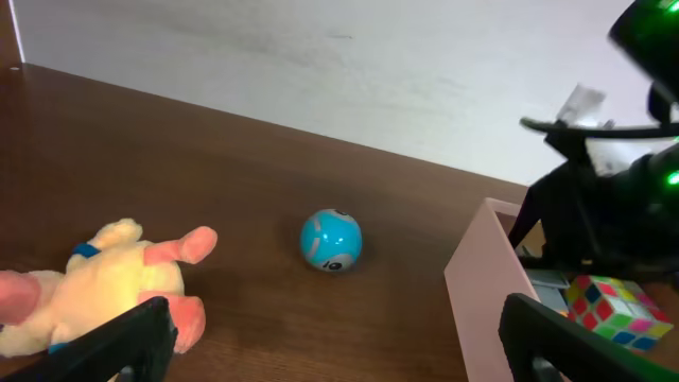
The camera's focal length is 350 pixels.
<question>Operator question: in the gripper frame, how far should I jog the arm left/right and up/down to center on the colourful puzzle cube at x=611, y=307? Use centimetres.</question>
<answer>right by 24.4, then down by 15.6</answer>
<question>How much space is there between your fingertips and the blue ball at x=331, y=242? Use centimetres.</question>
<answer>21.6</answer>
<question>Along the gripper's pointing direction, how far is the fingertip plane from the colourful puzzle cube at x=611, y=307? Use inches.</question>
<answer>6.3</answer>
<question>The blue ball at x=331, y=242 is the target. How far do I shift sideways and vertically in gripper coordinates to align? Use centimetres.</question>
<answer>left by 0.8, then down by 10.5</answer>
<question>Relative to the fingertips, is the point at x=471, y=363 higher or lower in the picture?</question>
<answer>lower</answer>
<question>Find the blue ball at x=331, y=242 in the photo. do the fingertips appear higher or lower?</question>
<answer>lower</answer>
